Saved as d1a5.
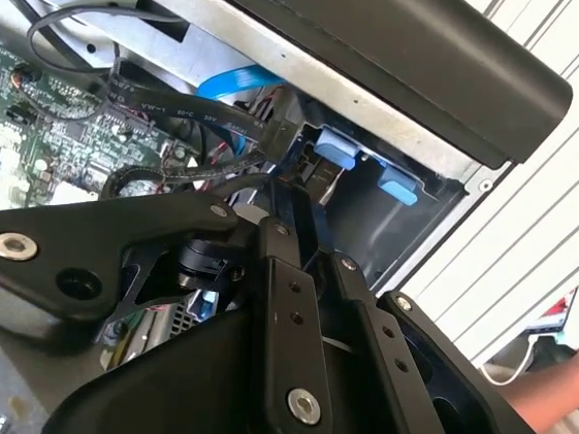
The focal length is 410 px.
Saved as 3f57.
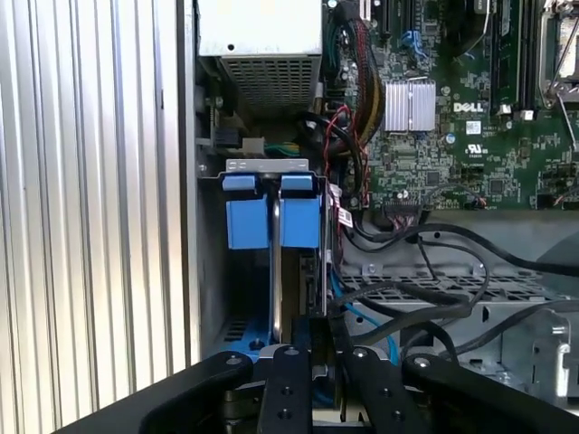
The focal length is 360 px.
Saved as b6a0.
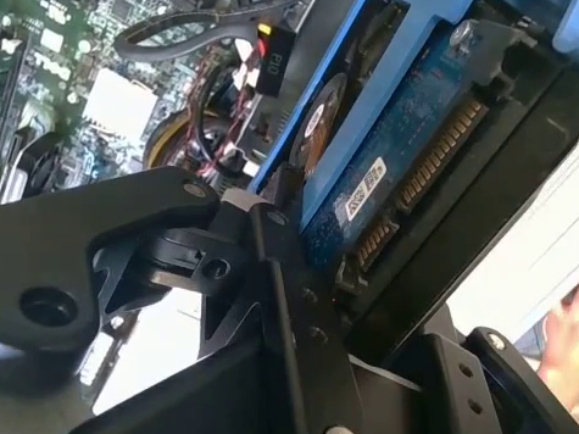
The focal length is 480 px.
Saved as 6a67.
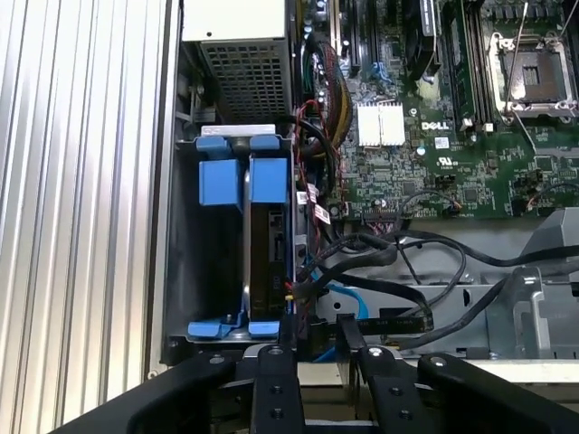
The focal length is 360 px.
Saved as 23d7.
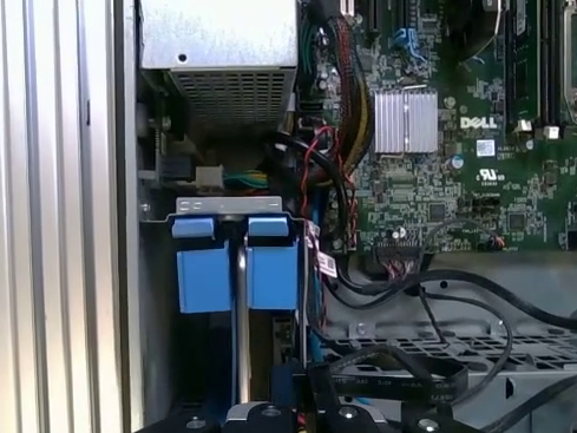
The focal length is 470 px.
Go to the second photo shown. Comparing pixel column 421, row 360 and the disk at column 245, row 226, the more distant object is the disk at column 245, row 226.
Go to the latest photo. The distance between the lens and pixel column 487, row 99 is 34.8 cm.
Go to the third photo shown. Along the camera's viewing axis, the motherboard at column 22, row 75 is 37.5 cm out.
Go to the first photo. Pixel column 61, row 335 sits 6.5 cm from the camera.
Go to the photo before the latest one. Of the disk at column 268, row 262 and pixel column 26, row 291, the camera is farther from pixel column 26, row 291.
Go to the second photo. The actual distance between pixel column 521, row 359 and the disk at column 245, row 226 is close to 19.8 cm.
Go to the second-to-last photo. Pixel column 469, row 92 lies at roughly 33.5 cm from the camera.
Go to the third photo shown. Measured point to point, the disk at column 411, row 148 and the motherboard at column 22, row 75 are 36.7 cm apart.
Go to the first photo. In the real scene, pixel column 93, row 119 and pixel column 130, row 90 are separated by 20.5 cm, point to point.
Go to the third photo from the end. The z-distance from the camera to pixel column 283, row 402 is 7.0 cm.
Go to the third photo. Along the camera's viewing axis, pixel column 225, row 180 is 34.6 cm out.
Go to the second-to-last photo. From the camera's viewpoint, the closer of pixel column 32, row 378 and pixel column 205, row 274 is pixel column 205, row 274.
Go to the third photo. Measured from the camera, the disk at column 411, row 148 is 10.3 cm away.
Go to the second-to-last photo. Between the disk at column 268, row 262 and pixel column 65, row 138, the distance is 31.2 cm.
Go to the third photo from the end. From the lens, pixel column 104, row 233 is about 8.5 cm away.
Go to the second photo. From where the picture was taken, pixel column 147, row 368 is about 35.5 cm away.
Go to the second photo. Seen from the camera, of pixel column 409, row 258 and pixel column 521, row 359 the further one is pixel column 409, row 258.
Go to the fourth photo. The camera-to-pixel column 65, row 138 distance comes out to 38.2 cm.
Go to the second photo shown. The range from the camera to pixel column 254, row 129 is 30.7 cm.
